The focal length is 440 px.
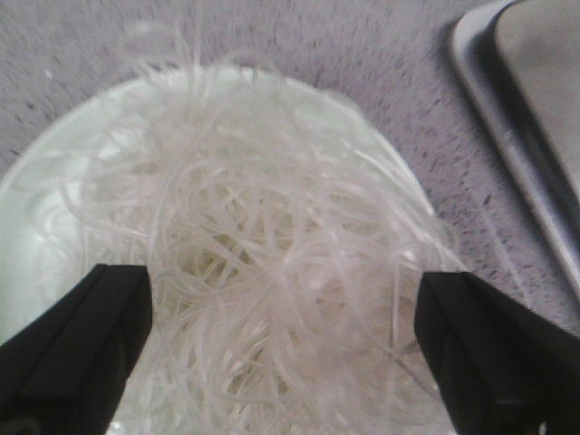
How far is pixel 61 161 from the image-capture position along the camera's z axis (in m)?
0.19

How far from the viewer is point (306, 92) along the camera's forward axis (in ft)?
0.65

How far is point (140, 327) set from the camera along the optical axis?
10.2 cm

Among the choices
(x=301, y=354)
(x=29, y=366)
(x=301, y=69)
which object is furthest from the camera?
(x=301, y=69)

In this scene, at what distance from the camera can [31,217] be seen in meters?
0.18

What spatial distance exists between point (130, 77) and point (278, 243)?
11.2 centimetres

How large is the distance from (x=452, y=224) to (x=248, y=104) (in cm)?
11.3

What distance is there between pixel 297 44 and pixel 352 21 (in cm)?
3.3

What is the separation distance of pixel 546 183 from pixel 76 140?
0.21 m

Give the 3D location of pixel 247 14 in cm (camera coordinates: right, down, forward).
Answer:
(-2.1, -9.1, 22.4)

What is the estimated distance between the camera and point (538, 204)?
0.21 meters

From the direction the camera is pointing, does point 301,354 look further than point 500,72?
No

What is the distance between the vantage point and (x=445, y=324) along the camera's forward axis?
0.09 metres

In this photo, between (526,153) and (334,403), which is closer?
(334,403)

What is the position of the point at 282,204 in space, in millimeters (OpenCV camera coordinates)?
(-3, 3, 171)

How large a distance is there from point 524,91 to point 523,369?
0.503 ft

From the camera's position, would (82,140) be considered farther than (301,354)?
Yes

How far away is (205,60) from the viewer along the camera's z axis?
8.44 inches

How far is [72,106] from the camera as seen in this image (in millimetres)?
201

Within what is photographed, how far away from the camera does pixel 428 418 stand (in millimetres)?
155

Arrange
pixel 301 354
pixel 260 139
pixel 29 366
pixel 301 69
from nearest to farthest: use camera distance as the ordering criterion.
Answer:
pixel 29 366 < pixel 301 354 < pixel 260 139 < pixel 301 69

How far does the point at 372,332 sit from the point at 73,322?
0.10 metres

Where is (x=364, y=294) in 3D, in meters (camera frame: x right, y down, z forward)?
(0.026, 0.034, 0.156)
